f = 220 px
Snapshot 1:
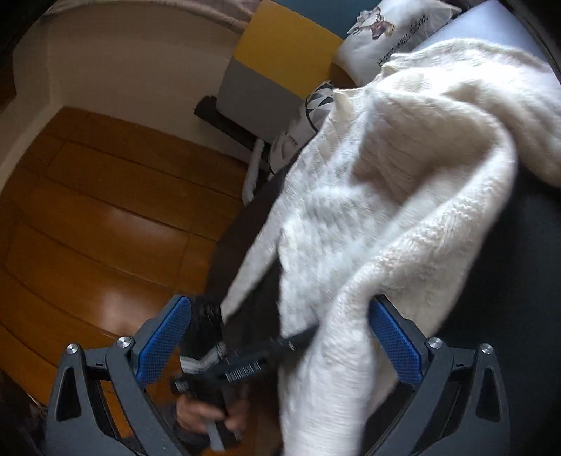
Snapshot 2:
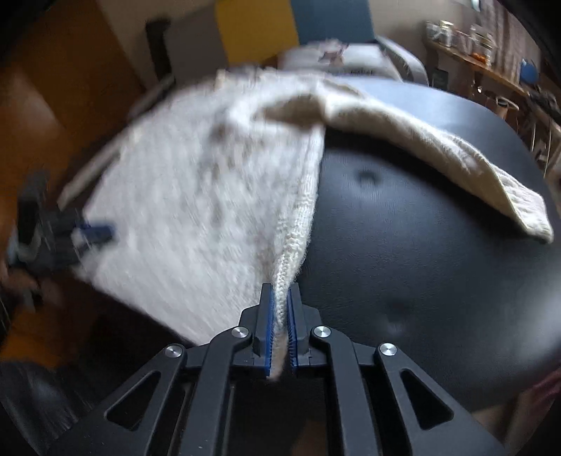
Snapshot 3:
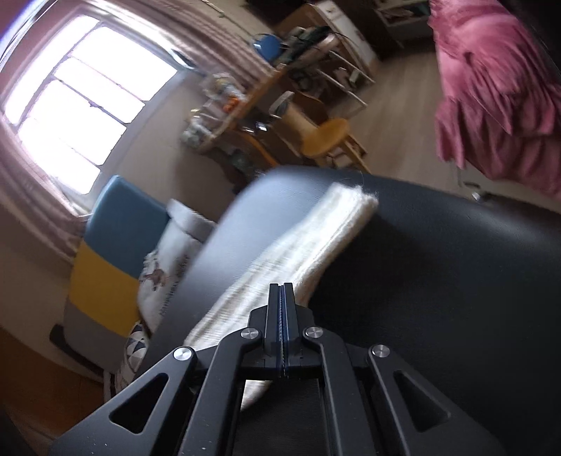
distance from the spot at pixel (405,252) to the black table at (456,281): 41 mm.
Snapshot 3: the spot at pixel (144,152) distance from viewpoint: 1025 mm.
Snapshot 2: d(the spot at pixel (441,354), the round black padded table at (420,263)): 76 mm.
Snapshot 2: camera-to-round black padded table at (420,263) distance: 143 mm.
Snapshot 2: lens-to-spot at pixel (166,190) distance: 236 mm.
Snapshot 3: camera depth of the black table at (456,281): 88 mm.
